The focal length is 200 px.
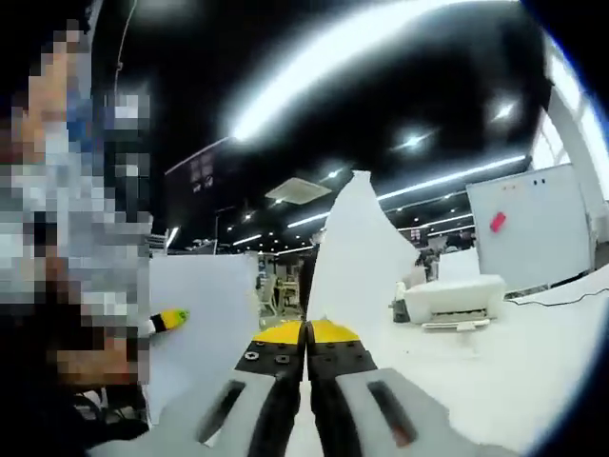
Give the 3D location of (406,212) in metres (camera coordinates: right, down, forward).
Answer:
(2.857, -0.518, 5.115)

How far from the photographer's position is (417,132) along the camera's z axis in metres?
2.38

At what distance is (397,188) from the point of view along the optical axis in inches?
159.94

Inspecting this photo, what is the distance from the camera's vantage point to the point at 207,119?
205.5cm

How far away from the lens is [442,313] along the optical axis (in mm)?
601

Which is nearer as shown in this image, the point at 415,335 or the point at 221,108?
the point at 415,335

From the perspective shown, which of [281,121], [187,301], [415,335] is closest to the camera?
[187,301]

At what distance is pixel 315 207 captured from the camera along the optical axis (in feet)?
15.75

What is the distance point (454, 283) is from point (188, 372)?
2.920 feet

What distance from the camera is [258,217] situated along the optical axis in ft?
16.76

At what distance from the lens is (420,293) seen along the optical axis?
25.16 inches

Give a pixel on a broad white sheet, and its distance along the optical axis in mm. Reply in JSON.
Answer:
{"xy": [199, 314], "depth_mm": 269}

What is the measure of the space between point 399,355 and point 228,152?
0.96m

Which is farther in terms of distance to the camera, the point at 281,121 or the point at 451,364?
the point at 281,121

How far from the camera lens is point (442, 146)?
254.4cm

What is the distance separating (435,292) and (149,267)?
0.84 m

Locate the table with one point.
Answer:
(533, 363)

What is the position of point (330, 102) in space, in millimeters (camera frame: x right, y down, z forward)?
(300, -1526, 2005)

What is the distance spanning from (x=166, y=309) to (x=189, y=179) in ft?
2.65

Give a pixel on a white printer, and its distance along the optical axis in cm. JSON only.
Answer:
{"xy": [457, 300], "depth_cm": 54.3}

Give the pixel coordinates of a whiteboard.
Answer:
(533,228)
